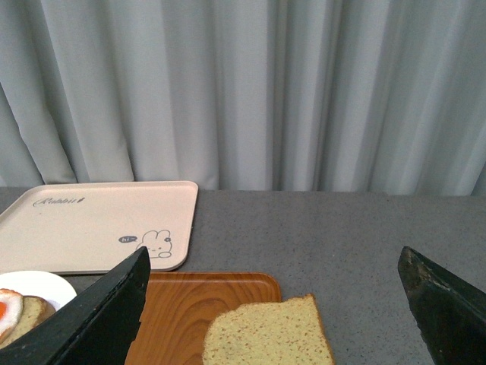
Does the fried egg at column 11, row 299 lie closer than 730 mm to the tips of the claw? Yes
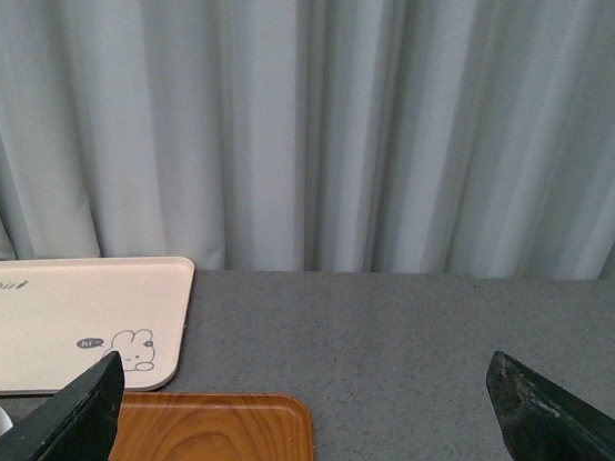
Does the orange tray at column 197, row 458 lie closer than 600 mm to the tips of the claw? Yes
